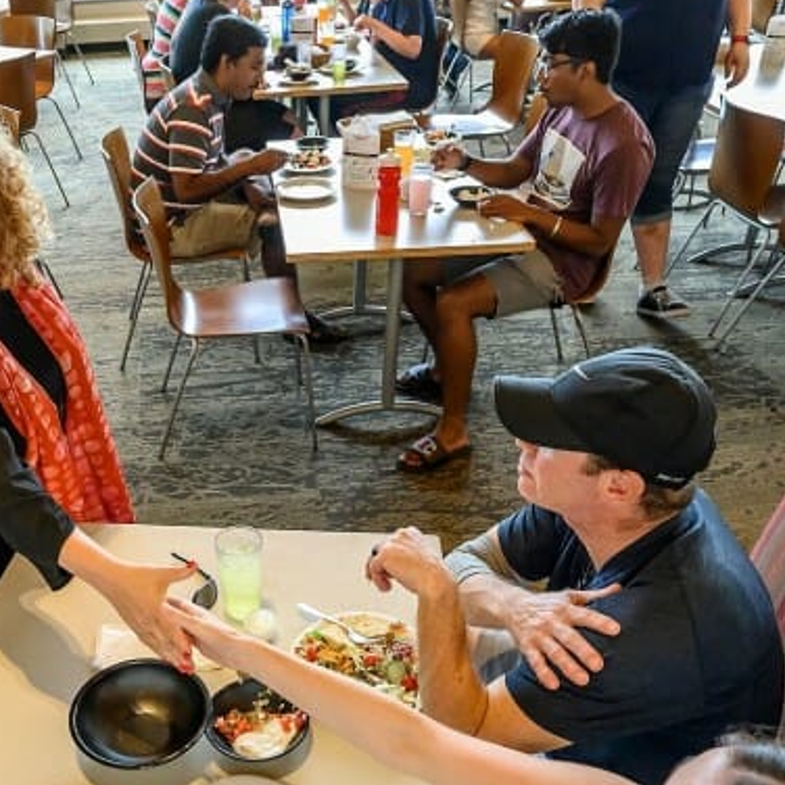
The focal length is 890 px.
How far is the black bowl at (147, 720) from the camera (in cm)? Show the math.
Opposite edges: (69, 713), (208, 713)
Real size ≈ 21.5 cm
Size in pixels = 208 − 69 = 139 px
Depth = focal length × real size / size in pixels = 890 × 21.5 / 139 = 137.7 cm
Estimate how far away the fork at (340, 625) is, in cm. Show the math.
Opposite edges: (296, 607), (372, 644)
Real size ≈ 14.3 cm
Size in pixels = √((372 − 296)² + (644 − 607)²) = 85 px
Depth = focal length × real size / size in pixels = 890 × 14.3 / 85 = 149.7 cm
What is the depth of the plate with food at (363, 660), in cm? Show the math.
Opposite edges: (294, 641), (418, 694)
Real size ≈ 21.9 cm
Size in pixels = √((418 − 294)² + (694 − 641)²) = 135 px
Depth = focal length × real size / size in pixels = 890 × 21.9 / 135 = 144.4 cm
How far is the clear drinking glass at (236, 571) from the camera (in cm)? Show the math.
Opposite edges: (238, 527), (241, 627)
Real size ≈ 17.2 cm
Size in pixels = √((241 − 238)² + (627 − 527)²) = 100 px
Depth = focal length × real size / size in pixels = 890 × 17.2 / 100 = 153.1 cm
